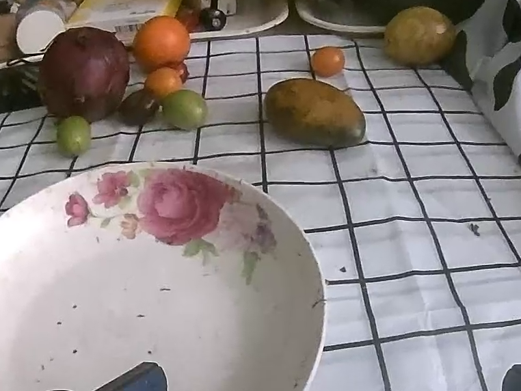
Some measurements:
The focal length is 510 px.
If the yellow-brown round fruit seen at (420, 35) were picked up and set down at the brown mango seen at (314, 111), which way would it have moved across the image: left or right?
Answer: left
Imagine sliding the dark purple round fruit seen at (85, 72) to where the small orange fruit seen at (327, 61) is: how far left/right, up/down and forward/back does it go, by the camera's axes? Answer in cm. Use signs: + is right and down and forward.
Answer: [17.5, -3.0, 9.0]
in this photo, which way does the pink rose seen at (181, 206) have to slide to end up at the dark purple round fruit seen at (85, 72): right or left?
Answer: left
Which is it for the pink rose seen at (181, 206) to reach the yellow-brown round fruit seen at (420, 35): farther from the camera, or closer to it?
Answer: farther
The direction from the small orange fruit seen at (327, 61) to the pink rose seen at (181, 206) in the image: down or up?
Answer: down
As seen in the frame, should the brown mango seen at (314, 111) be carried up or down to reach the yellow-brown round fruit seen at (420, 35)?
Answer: up
